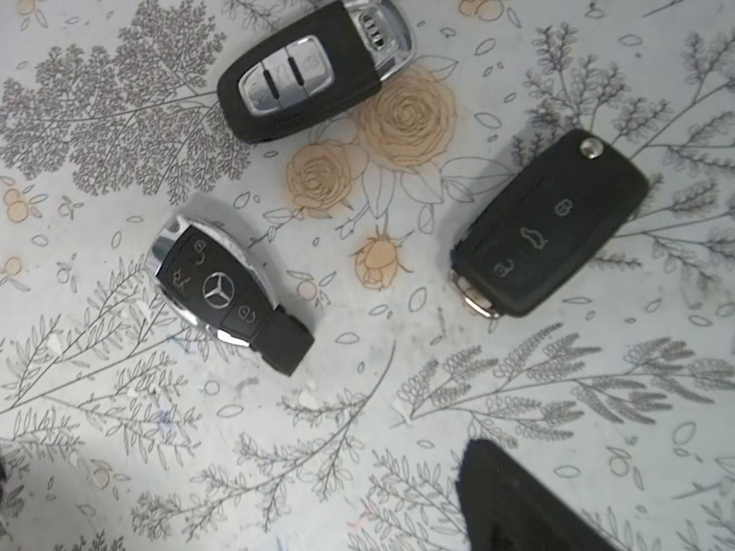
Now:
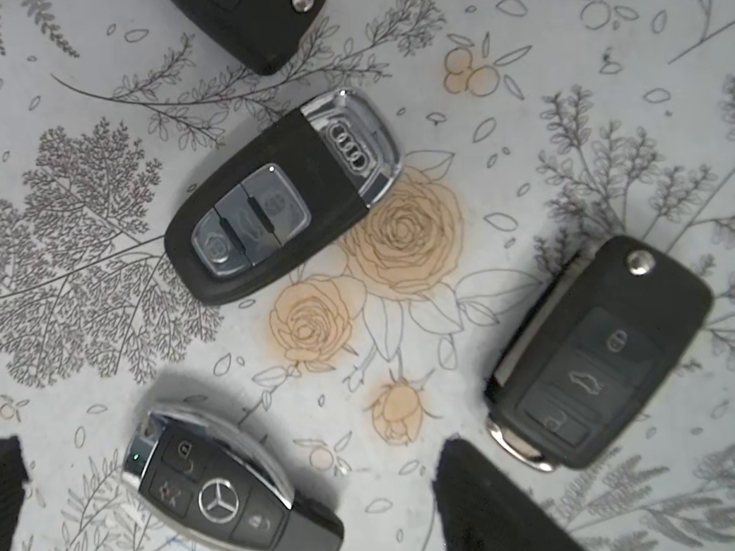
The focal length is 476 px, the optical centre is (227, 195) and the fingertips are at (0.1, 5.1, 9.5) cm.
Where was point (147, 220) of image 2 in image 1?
[206, 77]
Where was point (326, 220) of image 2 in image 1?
[346, 84]
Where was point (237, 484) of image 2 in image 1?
[236, 279]
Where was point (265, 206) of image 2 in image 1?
[300, 66]
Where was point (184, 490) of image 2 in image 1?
[193, 277]
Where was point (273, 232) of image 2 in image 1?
[303, 86]
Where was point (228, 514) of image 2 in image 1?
[223, 302]
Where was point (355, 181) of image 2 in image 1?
[374, 56]
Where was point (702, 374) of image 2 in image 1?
[641, 272]
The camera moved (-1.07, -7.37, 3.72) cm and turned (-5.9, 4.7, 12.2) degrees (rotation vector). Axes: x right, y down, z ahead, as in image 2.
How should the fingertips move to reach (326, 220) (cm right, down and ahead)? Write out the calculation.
Match in image 1: (346, 84)
Lens distortion: small
Without the rotation = (346, 84) rotated by (5.9, -4.7, -12.2) degrees = (277, 14)
Disparity in y = 14 - 220 = -206 px
Pixels from centre = 14 - 195 = -181 px
Depth = (focal length × move down - pixels from centre × move ahead) / disparity = (476 × (-7.37) - (-181) × 3.72) / (-206) = (-3508.12 - (-673.32)) / (-206) = -2834.8 / (-206) = 13.8 cm
Right of the camera = (x - centre x) × depth / focal length = (326 - 227) × 13.8 / 476 = 2.9 cm
Down from the camera = (y - centre y) × depth / focal length = (220 - 195) × 13.8 / 476 = 0.7 cm
Offset = (right, down, depth) - fingertips = (2.9, 0.7, 13.8) - (0.1, 5.1, 9.5) = (2.8, -4.4, 4.3) cm
If I closed now, would that point be between the fingertips? no
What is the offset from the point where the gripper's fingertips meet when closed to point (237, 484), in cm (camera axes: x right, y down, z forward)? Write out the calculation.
Match in image 1: (236, 279)
Lens distortion: small
Without the rotation = (236, 279) rotated by (5.9, -4.7, -12.2) degrees = (209, 230)
Disparity in y = 230 - 484 = -254 px
Pixels from centre = 230 - 195 = 35 px
Depth = (focal length × move down - pixels from centre × move ahead) / disparity = (476 × (-7.37) - 35 × 3.72) / (-254) = (-3508.12 - 130.2) / (-254) = -3638.32 / (-254) = 14.3 cm
Right of the camera ≈ 0.3 cm
Down from the camera ≈ 8.1 cm
Offset = (right, down, depth) - fingertips = (0.3, 8.1, 14.3) - (0.1, 5.1, 9.5) = (0.2, 3.0, 4.8) cm
If I closed now, would that point be between the fingertips? no
